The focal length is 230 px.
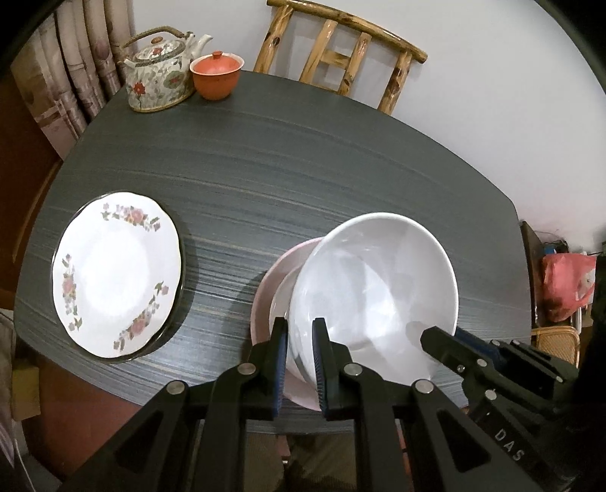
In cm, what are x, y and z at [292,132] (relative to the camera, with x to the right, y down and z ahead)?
(-1.0, -20.5, 33.2)

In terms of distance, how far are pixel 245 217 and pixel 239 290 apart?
89mm

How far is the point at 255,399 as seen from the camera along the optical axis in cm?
6.8

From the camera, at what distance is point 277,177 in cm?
30.0

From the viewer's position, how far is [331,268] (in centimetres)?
16.0

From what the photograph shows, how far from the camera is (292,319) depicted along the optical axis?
10.5 cm

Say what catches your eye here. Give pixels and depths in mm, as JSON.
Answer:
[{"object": "flowered plate", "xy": [116, 274], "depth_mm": 197}, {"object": "white bowl", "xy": [373, 288], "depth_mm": 170}]

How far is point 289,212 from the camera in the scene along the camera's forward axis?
0.291 meters

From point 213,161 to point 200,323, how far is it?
211 millimetres

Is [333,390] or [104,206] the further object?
[104,206]

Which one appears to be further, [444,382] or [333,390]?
[444,382]

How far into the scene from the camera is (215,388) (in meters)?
0.067

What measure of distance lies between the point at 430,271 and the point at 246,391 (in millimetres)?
136

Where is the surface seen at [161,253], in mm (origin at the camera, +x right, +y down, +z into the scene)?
(-138, -7, 204)

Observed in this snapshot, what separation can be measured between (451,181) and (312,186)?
354 mm

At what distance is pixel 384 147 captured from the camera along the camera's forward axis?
1.253 ft

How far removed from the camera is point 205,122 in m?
0.297

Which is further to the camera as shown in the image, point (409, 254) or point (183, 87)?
point (183, 87)
